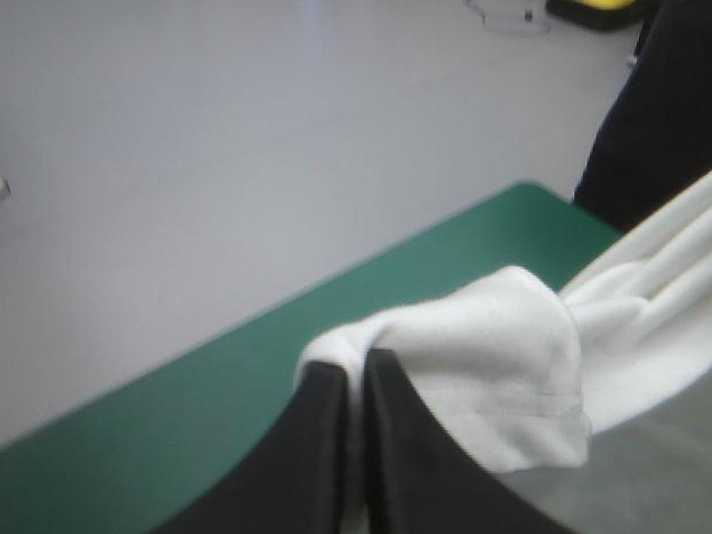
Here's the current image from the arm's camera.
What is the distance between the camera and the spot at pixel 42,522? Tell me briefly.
Somewhere near 23.4 inches.
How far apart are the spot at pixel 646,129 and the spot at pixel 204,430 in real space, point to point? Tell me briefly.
It's about 35.0 inches.
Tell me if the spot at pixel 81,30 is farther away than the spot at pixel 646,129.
yes
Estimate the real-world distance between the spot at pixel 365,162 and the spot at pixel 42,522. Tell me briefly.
Best guess: 73.4 inches.
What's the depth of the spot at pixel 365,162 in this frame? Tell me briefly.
I'd say 90.2 inches.
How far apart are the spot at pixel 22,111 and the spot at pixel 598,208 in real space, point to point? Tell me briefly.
Estimated: 101.0 inches.
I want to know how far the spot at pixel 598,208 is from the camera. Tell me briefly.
It's about 45.3 inches away.
